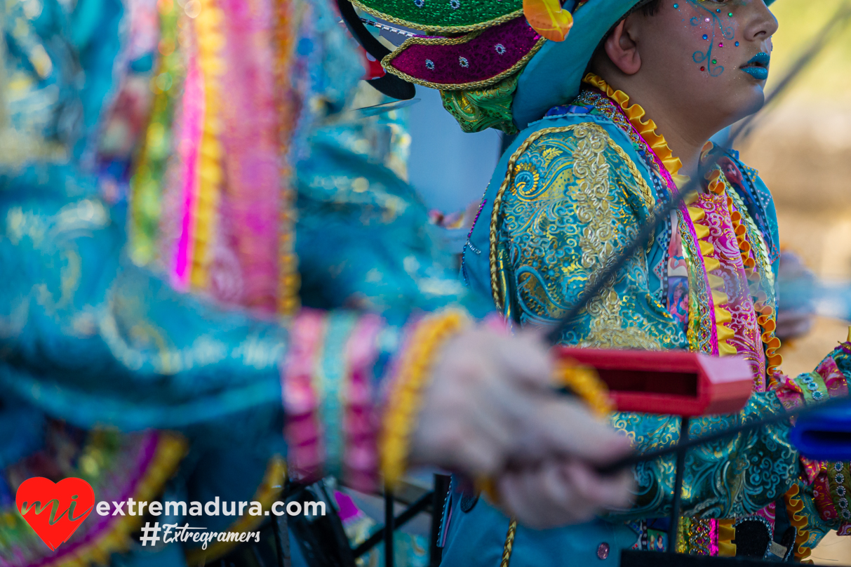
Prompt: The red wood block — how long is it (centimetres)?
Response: 16 centimeters.

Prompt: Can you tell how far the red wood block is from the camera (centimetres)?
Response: Around 162 centimeters.

